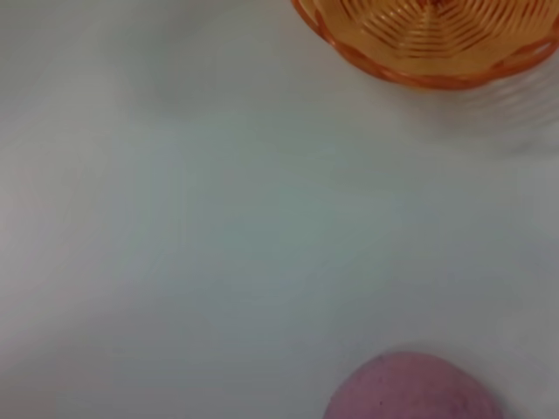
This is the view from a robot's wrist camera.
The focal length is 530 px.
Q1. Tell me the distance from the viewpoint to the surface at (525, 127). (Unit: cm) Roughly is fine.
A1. Around 22 centimetres.

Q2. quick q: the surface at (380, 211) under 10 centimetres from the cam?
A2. No.

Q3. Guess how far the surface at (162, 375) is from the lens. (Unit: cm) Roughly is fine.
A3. Around 23 centimetres.

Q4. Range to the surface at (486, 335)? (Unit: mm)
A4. Around 207 millimetres.

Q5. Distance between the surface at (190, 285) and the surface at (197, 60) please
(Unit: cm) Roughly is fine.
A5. Around 11 centimetres.

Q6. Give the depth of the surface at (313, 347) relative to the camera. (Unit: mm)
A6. Around 217 millimetres.

